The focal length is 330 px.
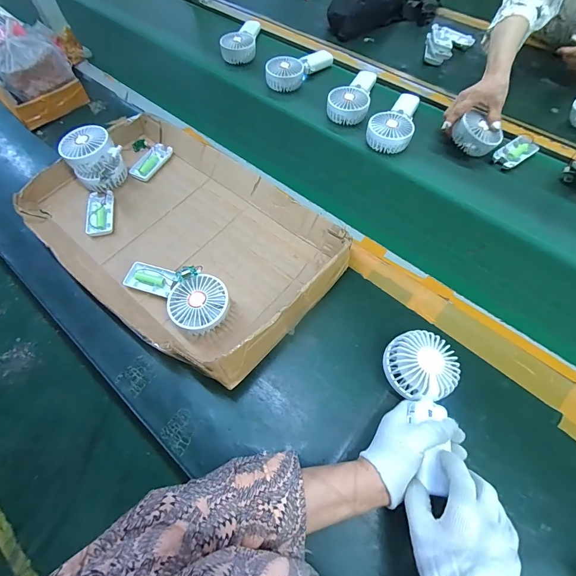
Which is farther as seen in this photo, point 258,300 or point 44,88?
point 44,88

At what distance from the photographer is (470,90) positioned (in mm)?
639

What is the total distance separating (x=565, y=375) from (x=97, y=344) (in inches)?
26.26

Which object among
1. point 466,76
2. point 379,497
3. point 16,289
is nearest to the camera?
point 379,497

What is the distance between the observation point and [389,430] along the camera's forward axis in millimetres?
384

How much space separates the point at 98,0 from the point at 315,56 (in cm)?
91.0

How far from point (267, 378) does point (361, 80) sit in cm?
69.0

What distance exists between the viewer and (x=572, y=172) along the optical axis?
2.057 feet

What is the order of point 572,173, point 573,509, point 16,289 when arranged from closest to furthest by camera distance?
point 573,509 < point 572,173 < point 16,289

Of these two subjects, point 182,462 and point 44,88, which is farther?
point 44,88

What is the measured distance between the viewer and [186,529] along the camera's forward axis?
0.30 m

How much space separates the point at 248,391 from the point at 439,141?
2.022 ft

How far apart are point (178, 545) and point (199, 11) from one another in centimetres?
132.1

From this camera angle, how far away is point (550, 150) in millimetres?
652

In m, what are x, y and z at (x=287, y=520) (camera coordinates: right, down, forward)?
(-0.001, 0.236, 0.345)

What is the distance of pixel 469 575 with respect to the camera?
0.31 metres

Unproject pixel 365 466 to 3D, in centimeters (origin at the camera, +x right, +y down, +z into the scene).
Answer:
(8.1, 19.0, 36.1)

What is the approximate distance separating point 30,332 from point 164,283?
1.02m

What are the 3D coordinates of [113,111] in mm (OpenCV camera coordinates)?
(-407, -411, 741)

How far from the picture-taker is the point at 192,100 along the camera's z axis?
762 mm

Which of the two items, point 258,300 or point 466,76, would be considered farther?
point 466,76

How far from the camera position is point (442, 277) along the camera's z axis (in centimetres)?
58.3

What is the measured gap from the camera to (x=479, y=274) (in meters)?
0.57
